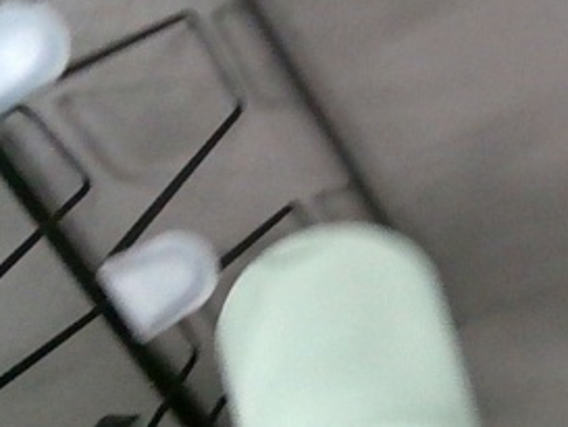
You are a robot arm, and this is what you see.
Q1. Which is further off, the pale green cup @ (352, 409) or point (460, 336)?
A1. Point (460, 336)

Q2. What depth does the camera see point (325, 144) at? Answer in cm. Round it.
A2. Roughly 34 cm

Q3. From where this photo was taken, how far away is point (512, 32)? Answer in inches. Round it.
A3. Roughly 12 in

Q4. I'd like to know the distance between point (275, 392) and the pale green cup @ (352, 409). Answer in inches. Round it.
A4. Roughly 1 in

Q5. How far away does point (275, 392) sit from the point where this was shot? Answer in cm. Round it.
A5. Roughly 20 cm

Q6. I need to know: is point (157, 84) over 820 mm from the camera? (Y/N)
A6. N

